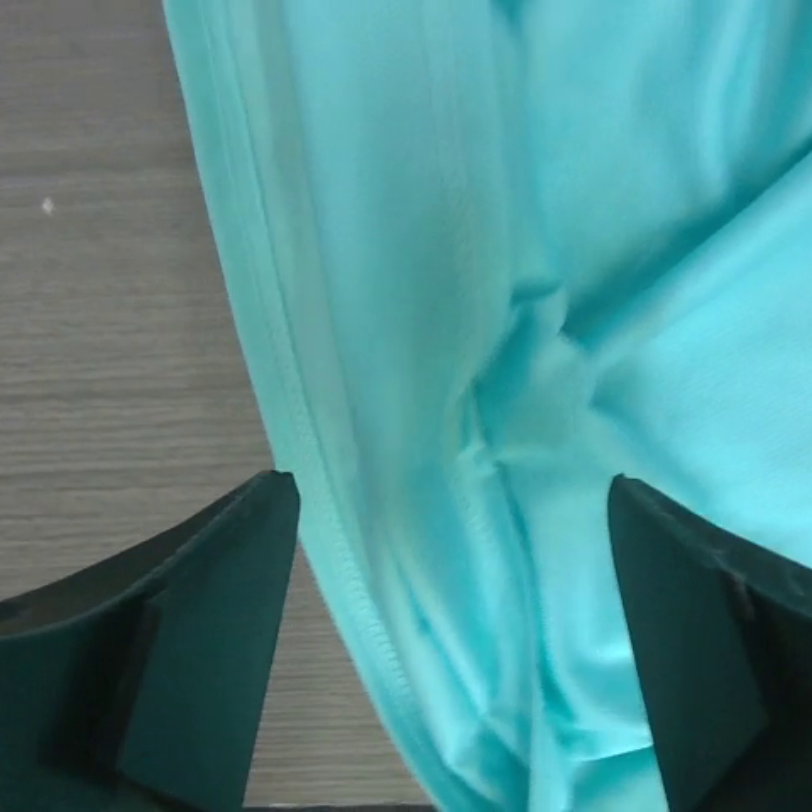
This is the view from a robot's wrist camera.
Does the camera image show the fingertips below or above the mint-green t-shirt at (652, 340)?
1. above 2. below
2.
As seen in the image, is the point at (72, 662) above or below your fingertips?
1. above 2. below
2.
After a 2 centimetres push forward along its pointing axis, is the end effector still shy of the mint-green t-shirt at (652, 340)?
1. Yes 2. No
1.
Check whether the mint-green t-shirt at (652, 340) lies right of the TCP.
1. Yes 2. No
1.
